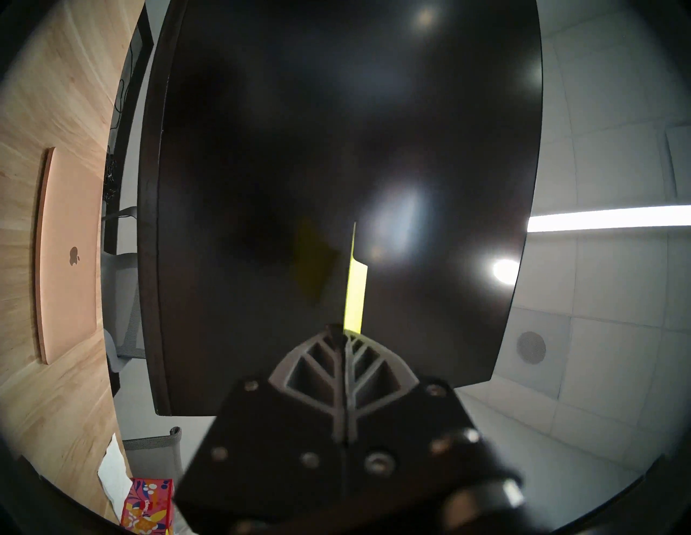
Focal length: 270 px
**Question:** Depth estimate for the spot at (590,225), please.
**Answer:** Roughly 130.2 cm.

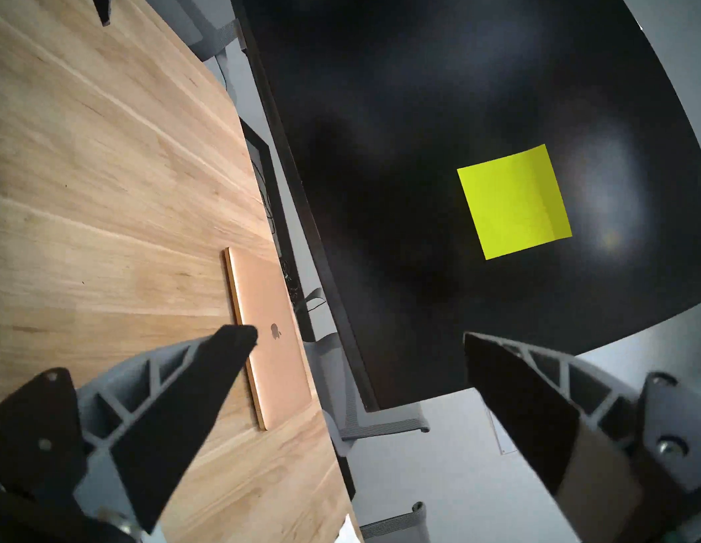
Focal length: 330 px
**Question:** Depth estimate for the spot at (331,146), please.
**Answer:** Roughly 28.8 cm.

